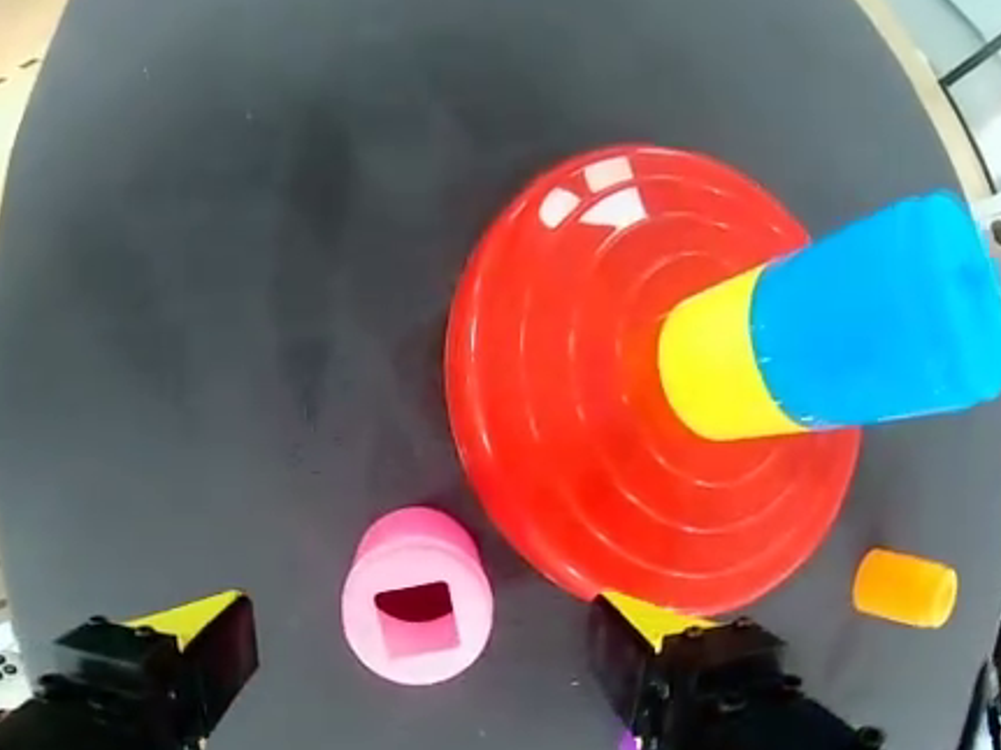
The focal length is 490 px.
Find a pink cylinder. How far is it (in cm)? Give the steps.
Position in the image: (414, 600)
Endpoints: (342, 595), (491, 595)
Size in the image = 491 − 342 = 149 px
Real size ≈ 3.3 cm
Depth = focal length × real size / size in the image = 490 × 3.3 / 149 = 10.9 cm
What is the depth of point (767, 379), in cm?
9.6
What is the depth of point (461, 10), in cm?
16.3
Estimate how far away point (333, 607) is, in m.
0.155
